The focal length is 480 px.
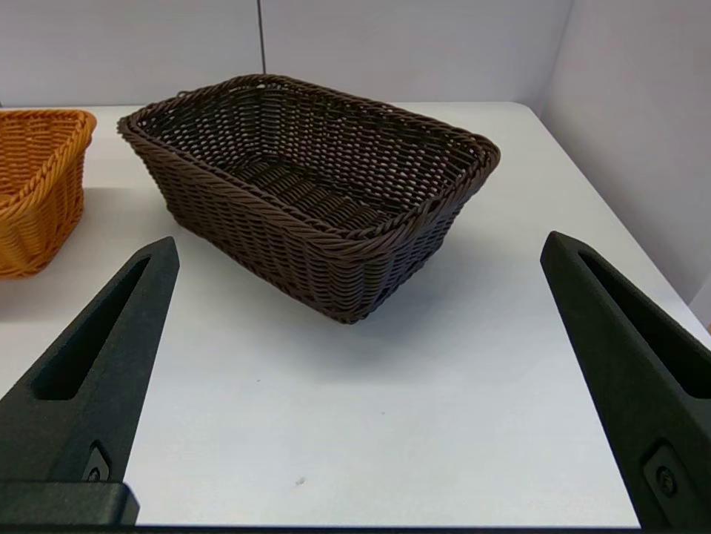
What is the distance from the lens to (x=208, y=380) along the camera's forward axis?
1.090 feet

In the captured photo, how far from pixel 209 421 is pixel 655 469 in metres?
0.27

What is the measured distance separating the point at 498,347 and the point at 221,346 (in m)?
0.21

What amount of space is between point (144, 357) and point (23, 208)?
33.3 cm

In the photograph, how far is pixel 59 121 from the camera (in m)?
0.46

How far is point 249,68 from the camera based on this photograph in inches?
27.36

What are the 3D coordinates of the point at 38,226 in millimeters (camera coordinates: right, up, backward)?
(-271, 36, -368)

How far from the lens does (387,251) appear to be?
322mm

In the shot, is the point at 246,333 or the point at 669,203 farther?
the point at 669,203

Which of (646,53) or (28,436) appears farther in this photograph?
(646,53)

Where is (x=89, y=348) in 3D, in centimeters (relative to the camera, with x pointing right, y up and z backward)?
(-5.1, -1.6, -8.4)

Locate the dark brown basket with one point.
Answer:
(315,189)

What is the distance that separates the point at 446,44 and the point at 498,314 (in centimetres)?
45.6

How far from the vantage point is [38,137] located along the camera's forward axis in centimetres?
46.1

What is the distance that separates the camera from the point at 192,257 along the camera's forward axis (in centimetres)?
43.6

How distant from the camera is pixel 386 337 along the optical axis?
15.08 inches

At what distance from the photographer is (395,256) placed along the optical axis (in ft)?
1.14
